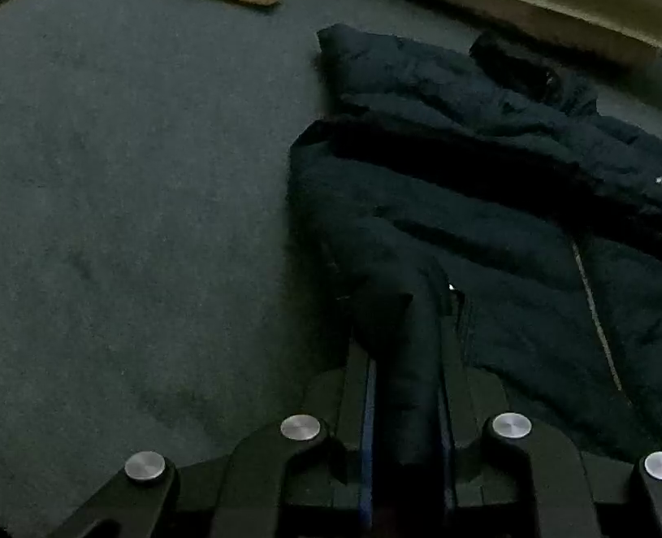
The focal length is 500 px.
Find the distance between the dark navy padded jacket @ (x=560, y=212) and the grey-green bed @ (x=73, y=171). Answer in inches. A rough figure will do.
=> Looks like 15 in.
Find the distance between the spot at (x=24, y=28) and the spot at (x=216, y=156). Answer in inches. A rough figure will do.
=> Looks like 12 in.
Find the distance between the spot at (x=175, y=228) and the spot at (x=344, y=380). Answer in inches. A rough figure will do.
=> Looks like 9 in.
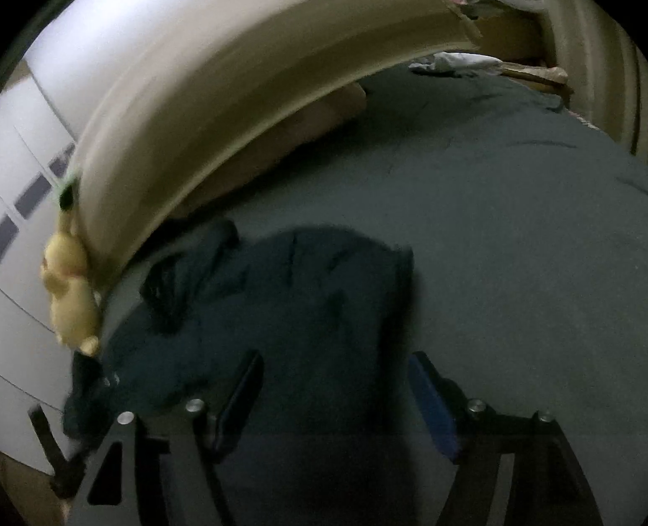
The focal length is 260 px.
Find the distance between the spot at (x=512, y=396) and the grey bed @ (x=517, y=241). Answer in inches. A rough figure will do.
=> Looks like 5 in.
Find the distance between the spot at (x=209, y=127) and the spot at (x=413, y=163). Answer in inches. A rough figure will do.
=> Looks like 13 in.
Find the distance between the spot at (x=509, y=165) and the spot at (x=396, y=143). Answer in inches. A rough figure will do.
=> Looks like 7 in.
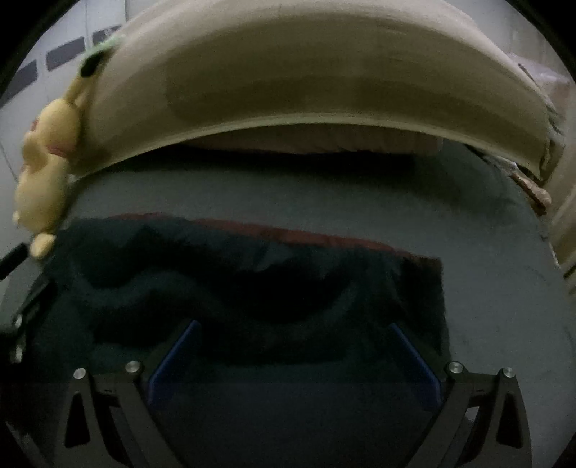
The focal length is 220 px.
Find the distance between the spot at (x=383, y=222) and the spot at (x=453, y=150). Answer in inches. A rough figure will do.
=> Looks like 21 in.
Find the distance between the spot at (x=428, y=195) and the spot at (x=462, y=221). Answer in inches. A rough figure will do.
=> Looks like 3 in.
Find the distance between the spot at (x=215, y=213) and the spot at (x=400, y=228). Answer in inches. A rough figure will do.
=> Looks like 11 in.
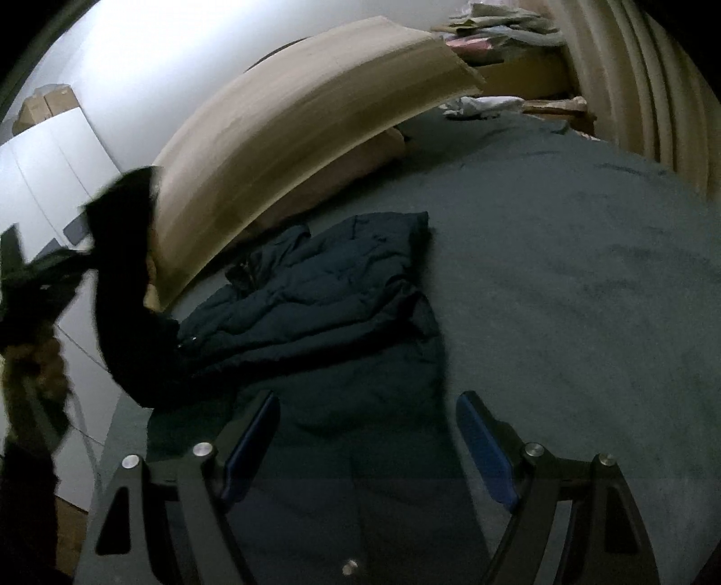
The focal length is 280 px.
Find the distance between the dark navy padded jacket @ (x=315, y=287) and the grey bed @ (x=563, y=270). Answer in inches. A rough figure will do.
=> Looks like 11 in.
Find the distance between the spot at (x=542, y=228) and the spot at (x=538, y=309). Answer in inches. A rough figure will do.
=> Looks like 5 in.
Find the distance between the spot at (x=381, y=554) and the spot at (x=459, y=531). Answer in inches. A rough figure will do.
=> Looks like 2 in.
